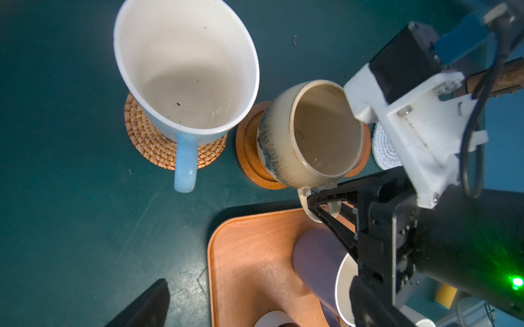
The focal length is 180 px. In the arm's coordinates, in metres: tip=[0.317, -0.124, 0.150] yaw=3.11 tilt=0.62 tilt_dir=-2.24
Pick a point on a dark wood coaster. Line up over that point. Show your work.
Dark wood coaster: at (249, 158)
Spot straight below the gripper: (215, 216)
Offset right in the picture ≈ 0.039 m
Offset up in the picture ≈ 0.066 m
Picture right, in the arm's axes = (cos(yaw), sin(yaw)) = (cos(3.11), sin(3.11)) = (-1.000, 0.032)
Picture up, in the arm's axes = (-sin(yaw), cos(yaw)) = (-0.032, -1.000)
Move = offset right * picture right + offset up * picture up = 0.039 * (-1.000, 0.032) + 0.066 * (-0.032, -1.000) = (-0.041, -0.065) m
New position = tip + move = (0.317, -0.124) + (-0.041, -0.065) = (0.276, -0.189) m
Length of the move = sqrt((-0.041)^2 + (-0.065)^2) = 0.077 m
Lined up to begin with (within 0.02 m)? 0.077 >= 0.02, so no
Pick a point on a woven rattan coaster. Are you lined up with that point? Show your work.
Woven rattan coaster: at (147, 142)
Spot straight below the gripper: (215, 216)
Offset right in the picture ≈ -0.071 m
Offset up in the picture ≈ 0.081 m
Picture right, in the arm's axes = (cos(yaw), sin(yaw)) = (cos(3.11), sin(3.11)) = (-1.000, 0.032)
Picture up, in the arm's axes = (-sin(yaw), cos(yaw)) = (-0.032, -1.000)
Move = offset right * picture right + offset up * picture up = -0.071 * (-1.000, 0.032) + 0.081 * (-0.032, -1.000) = (0.068, -0.083) m
New position = tip + move = (0.317, -0.124) + (0.068, -0.083) = (0.385, -0.207) m
Length of the move = sqrt(0.068^2 + (-0.083)^2) = 0.107 m
Lined up (within 0.02 m)? 0.107 >= 0.02, so no
